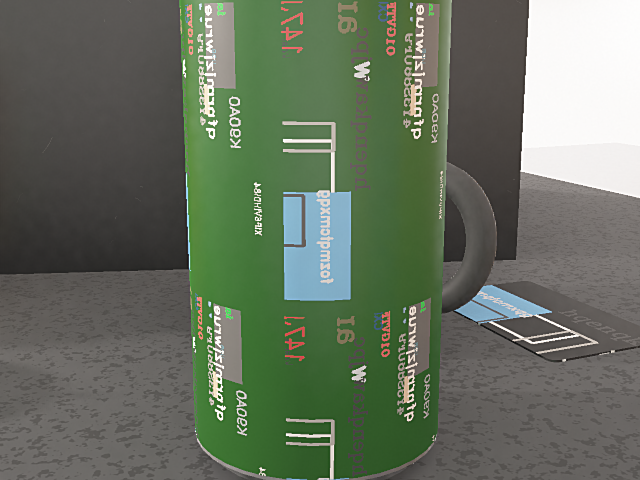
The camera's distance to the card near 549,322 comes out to 332 millimeters.
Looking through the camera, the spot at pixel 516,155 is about 417 millimeters away.
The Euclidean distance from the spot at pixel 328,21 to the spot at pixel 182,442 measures 122 millimeters.
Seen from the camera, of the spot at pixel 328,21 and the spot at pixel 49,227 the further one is the spot at pixel 49,227.
